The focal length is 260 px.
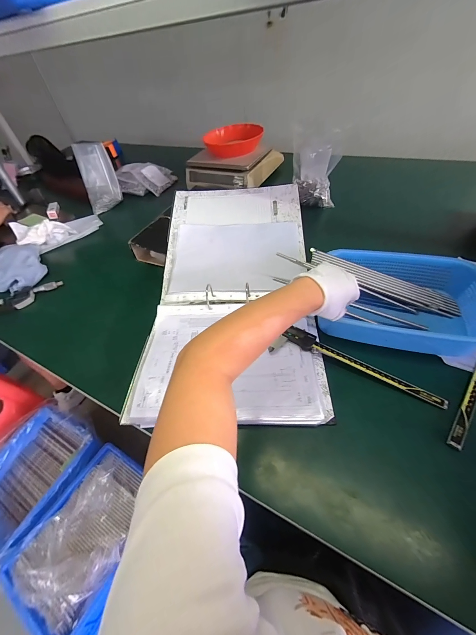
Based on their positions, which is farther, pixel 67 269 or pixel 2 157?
pixel 2 157

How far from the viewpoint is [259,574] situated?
362mm

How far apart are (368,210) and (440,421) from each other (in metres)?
1.054

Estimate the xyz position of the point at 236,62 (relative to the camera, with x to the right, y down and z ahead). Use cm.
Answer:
(-0.8, -144.8, 147.6)

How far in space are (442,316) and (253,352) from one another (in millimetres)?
425

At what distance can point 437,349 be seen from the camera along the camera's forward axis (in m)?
0.435

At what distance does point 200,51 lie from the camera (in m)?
1.548

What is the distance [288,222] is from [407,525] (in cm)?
62.3

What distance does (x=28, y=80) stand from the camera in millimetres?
1749

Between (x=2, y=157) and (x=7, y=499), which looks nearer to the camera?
(x=7, y=499)

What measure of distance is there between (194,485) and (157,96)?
8.011ft

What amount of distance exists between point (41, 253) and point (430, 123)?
1.362 meters

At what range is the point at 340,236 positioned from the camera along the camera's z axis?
4.424 ft

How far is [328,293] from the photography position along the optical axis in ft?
1.198

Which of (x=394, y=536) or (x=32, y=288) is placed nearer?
(x=394, y=536)

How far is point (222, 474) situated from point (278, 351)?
0.998 ft

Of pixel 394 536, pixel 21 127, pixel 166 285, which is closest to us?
pixel 394 536

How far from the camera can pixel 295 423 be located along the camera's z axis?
389mm

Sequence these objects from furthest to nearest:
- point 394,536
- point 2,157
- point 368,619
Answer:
1. point 2,157
2. point 394,536
3. point 368,619

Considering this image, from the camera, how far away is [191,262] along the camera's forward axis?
2.033 ft

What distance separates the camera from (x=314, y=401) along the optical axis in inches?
15.68

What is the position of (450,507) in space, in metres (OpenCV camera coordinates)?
(0.280, 0.251, 0.342)

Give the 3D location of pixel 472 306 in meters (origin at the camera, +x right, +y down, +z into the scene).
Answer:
(0.417, -0.020, 0.463)
